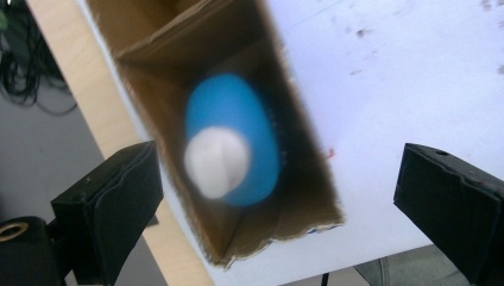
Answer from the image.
**camera to the blue bottle at x=232, y=157 distance pls
Report lengths in millimeters. A rough figure will do.**
121

**Let me know whether the white cap at x=218, y=151 exceeds 20 millimetres in width. (Y/N)**
Y.

**Tell me how long the blue bottle at x=232, y=157 is, end to end. Report lengths in millimeters. A rough figure will do.**
80

**Estimate the camera's range to the box at x=181, y=41. Report lengths in millimeters. A rough figure will do.**
175

